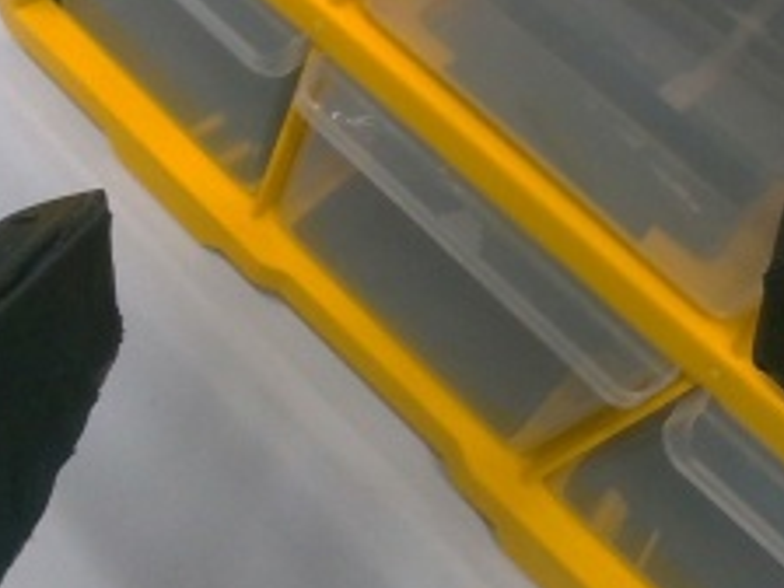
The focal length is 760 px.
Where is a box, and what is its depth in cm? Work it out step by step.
Position in the image: (407, 253)
Edge pixels: (304, 148), (597, 409)
Size in pixels = sqrt((597 - 304)^2 + (409 - 148)^2) = 392 px
Real size ≈ 11.0 cm
Distance from the camera = focal length * real size / size in pixels = 760 * 11.0 / 392 = 21.3 cm
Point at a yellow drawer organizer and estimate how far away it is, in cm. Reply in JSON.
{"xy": [470, 26], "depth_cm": 17.0}
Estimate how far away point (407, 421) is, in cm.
26.0
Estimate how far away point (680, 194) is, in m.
0.156
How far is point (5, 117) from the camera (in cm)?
28.1
